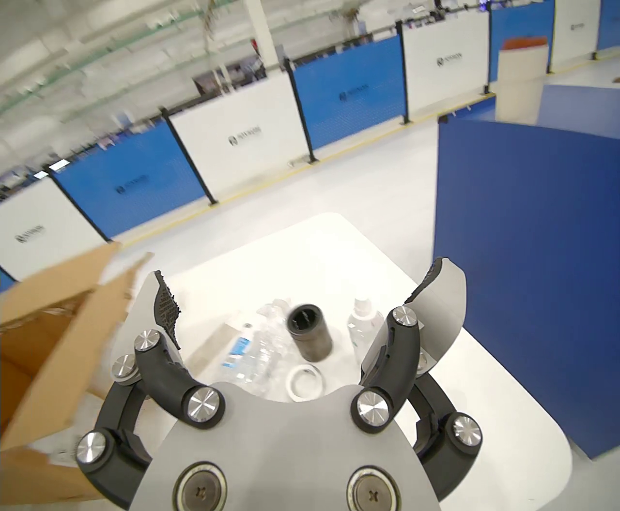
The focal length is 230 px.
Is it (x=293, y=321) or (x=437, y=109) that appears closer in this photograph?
(x=293, y=321)

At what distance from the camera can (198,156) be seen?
8.981 ft

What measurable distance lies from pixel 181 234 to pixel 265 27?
2.520 m

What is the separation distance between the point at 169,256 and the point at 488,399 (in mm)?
2556

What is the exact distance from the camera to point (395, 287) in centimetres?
39.0

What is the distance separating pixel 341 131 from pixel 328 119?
25.0cm

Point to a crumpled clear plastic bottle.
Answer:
(256,342)

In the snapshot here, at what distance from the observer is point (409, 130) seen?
10.270 feet

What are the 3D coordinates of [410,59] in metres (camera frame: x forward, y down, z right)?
(2.787, -2.387, 1.433)

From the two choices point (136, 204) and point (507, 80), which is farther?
point (136, 204)

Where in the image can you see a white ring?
(304, 383)

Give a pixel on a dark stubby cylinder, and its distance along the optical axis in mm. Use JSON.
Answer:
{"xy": [311, 335], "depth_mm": 283}

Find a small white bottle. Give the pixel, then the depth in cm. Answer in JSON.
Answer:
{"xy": [363, 324], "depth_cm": 24.0}

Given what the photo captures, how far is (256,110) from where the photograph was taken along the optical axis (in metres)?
2.668

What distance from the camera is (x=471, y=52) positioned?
2.900 m

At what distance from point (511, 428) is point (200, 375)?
403mm

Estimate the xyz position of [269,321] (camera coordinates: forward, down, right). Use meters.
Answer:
(0.355, 0.116, -0.045)

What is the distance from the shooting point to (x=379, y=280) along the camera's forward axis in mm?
413

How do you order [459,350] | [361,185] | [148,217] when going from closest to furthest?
1. [459,350]
2. [361,185]
3. [148,217]

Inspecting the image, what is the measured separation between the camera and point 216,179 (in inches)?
115.59

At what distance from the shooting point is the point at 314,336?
286 mm
